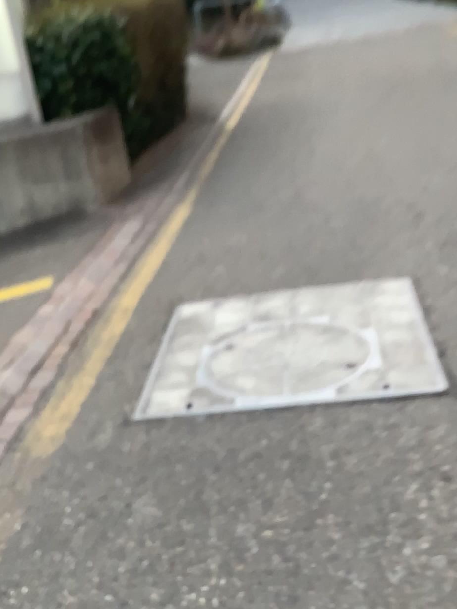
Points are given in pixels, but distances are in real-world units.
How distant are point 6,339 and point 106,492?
1.43m

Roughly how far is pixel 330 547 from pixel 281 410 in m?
0.73

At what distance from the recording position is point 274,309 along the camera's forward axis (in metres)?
3.54

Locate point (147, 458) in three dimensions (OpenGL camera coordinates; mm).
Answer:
(-258, -491, -2598)

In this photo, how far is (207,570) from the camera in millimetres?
2066

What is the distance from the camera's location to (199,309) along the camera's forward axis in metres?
3.68

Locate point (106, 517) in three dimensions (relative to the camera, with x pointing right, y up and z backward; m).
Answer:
(-0.35, -0.61, -2.34)

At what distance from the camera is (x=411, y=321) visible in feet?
10.6

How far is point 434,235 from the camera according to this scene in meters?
4.18

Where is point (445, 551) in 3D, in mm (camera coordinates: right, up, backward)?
(525, -598, -1991)

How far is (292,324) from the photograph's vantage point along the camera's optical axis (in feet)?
11.0

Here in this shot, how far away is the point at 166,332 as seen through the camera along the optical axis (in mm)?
3502

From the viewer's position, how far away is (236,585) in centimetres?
200

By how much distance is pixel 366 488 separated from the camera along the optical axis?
227 cm
